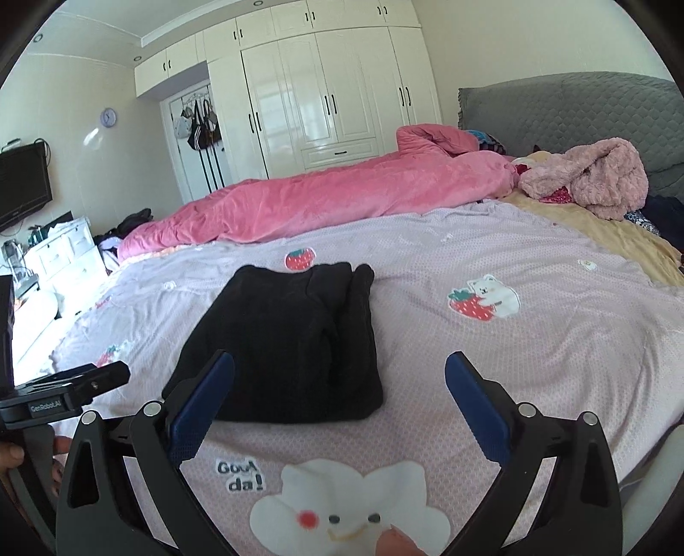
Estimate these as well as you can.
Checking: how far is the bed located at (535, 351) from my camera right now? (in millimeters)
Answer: 200 mm, roughly.
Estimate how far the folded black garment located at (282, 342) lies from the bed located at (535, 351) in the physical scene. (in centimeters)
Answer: About 24.3 cm apart.
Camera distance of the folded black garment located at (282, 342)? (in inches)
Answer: It's roughly 8.6 in from the lens.
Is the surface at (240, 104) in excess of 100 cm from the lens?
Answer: yes
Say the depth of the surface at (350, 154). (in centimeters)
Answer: Somewhere near 255.9 cm.
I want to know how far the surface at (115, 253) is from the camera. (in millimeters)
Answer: Looks like 1371 mm.
